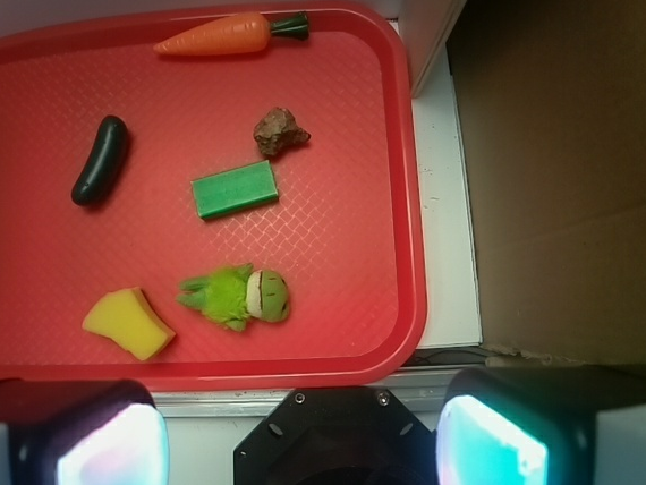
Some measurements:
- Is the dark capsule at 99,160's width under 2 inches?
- yes
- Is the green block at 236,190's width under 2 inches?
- yes
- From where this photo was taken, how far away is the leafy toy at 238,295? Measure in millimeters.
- 260 millimeters
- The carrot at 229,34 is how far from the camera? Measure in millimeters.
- 291 millimeters
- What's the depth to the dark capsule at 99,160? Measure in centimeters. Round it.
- 28 centimeters
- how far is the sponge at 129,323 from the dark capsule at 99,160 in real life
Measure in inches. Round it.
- 5 inches
